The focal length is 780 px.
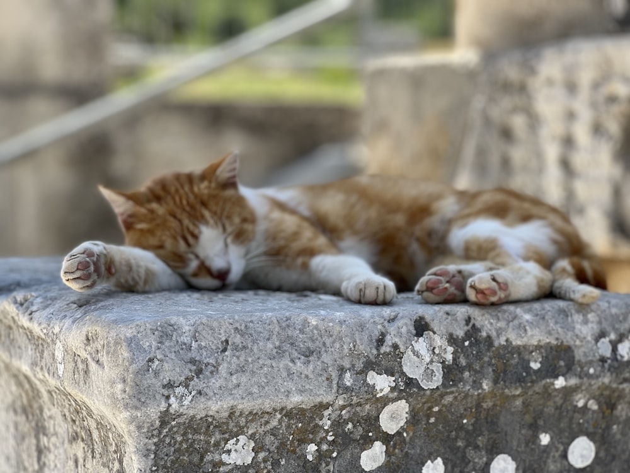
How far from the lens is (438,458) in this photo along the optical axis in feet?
5.84

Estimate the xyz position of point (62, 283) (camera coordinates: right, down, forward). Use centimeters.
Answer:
(-71, 13, 219)

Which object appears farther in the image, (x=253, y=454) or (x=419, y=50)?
(x=419, y=50)

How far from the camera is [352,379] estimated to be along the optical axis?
1.67 meters

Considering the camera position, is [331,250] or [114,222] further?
[114,222]

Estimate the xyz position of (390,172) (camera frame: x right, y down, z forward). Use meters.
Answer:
(0.45, -0.38, 4.58)

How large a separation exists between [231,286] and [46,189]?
412 centimetres

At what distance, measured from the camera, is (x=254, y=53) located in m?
5.77

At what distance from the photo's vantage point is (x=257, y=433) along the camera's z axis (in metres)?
1.63

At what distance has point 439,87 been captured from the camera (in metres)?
4.14

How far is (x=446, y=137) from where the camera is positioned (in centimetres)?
424

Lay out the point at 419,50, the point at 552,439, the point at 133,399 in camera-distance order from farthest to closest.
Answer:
the point at 419,50
the point at 552,439
the point at 133,399

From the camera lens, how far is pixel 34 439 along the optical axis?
1985 mm

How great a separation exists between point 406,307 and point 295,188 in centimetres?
109

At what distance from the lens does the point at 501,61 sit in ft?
11.2

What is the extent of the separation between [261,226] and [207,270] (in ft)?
0.98

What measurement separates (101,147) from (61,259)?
3571 millimetres

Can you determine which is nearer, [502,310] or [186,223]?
[502,310]

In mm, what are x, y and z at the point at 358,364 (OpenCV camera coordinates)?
(95, 278, 1689)

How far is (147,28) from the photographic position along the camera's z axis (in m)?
11.3

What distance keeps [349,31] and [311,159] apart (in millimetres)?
6742

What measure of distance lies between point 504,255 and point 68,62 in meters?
4.56

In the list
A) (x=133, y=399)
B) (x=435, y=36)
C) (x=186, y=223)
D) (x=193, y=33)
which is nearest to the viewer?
(x=133, y=399)
